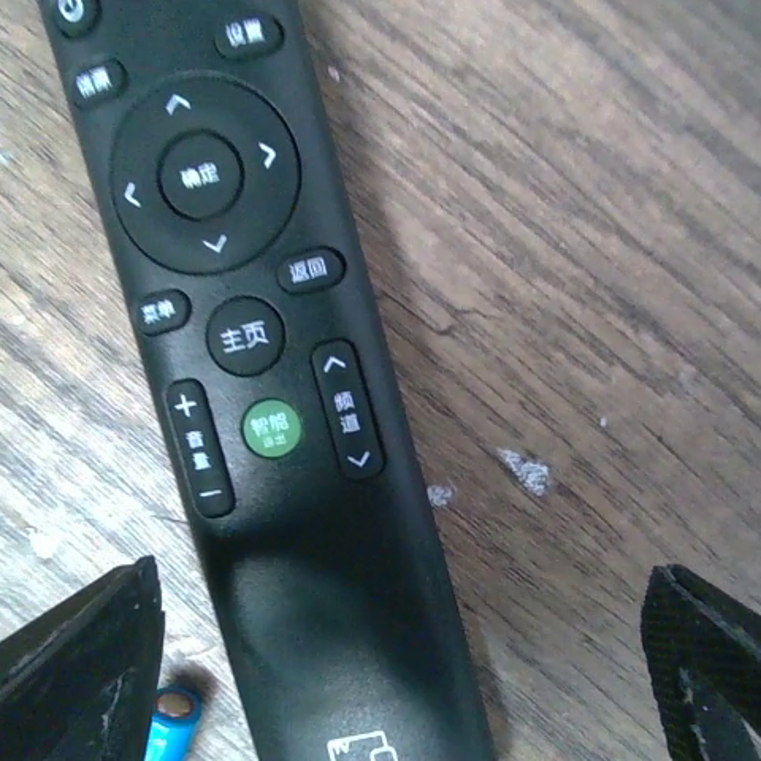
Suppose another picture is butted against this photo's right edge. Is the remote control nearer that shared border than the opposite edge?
no

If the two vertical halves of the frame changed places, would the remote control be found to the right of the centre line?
yes

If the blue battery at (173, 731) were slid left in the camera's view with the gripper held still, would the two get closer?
no

